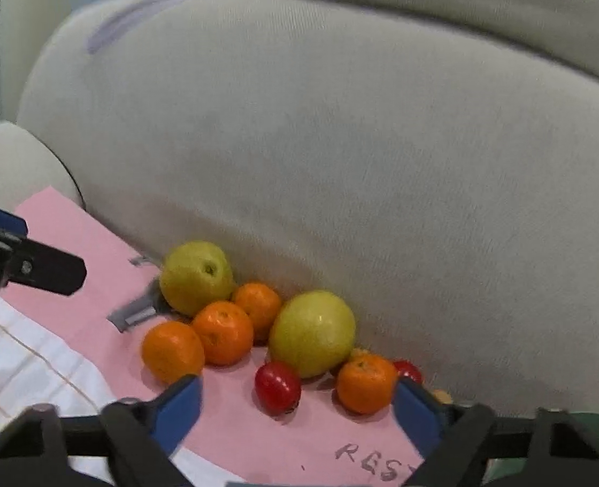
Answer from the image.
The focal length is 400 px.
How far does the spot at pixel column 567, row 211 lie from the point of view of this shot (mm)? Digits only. 231
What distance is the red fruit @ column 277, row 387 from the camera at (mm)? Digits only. 239
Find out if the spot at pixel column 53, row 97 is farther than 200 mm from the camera yes
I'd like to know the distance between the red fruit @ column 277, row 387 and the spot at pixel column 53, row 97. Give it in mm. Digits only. 467
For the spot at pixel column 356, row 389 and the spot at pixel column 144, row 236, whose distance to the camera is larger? spot at pixel column 144, row 236
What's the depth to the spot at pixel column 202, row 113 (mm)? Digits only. 335
